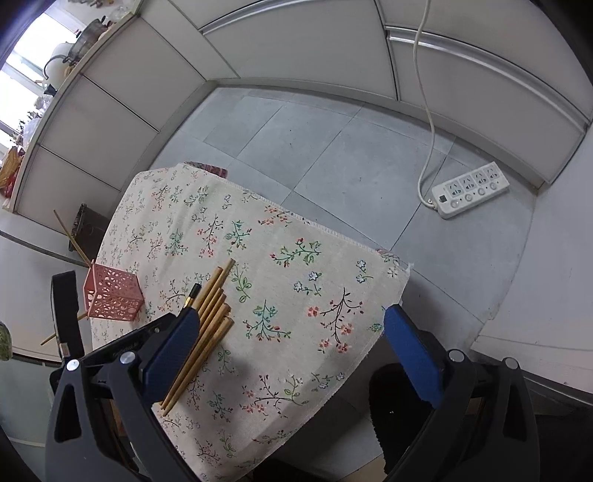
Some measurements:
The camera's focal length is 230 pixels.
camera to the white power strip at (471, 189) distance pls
The range from the camera to the white power strip at (471, 189) is 37.2 cm.
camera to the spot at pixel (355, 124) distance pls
The range from the camera to the spot at pixel (355, 124) is 58.4 cm.
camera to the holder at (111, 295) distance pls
The range from the camera to the holder at (111, 295) is 28.3 cm.
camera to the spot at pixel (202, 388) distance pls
The range from the camera to the spot at pixel (202, 388) is 23.6 cm.
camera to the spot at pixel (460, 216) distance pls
The range from the camera to the spot at pixel (460, 216) is 39.8 cm.
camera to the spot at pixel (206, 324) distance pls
The range from the camera to the spot at pixel (206, 324) is 25.9 cm.
